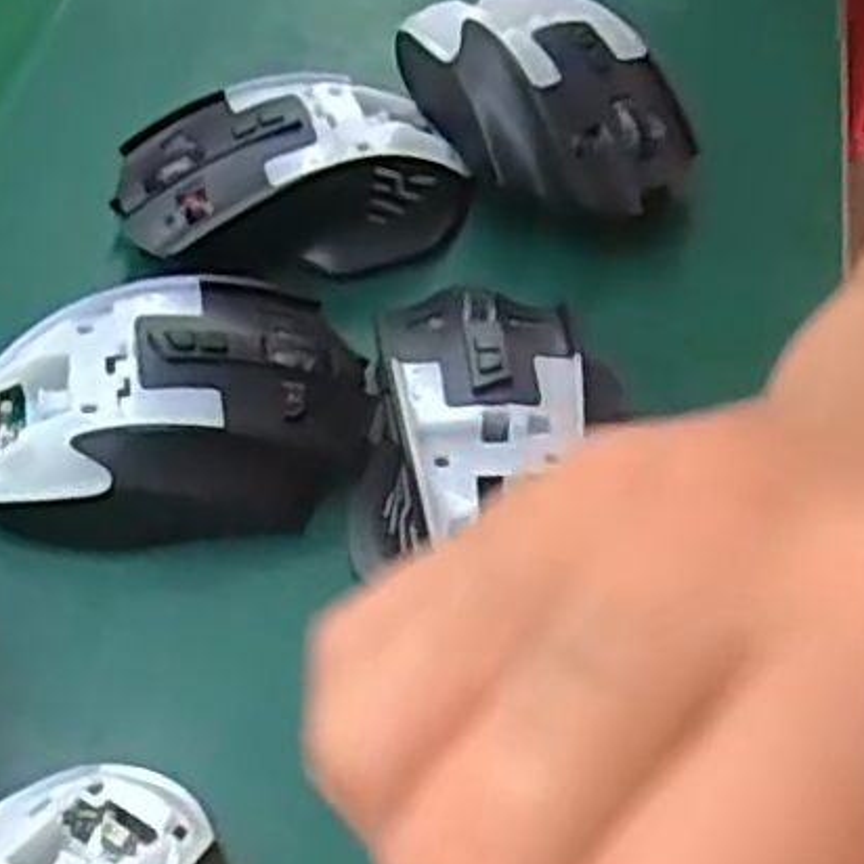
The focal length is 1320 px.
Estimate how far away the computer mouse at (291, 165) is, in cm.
42.3
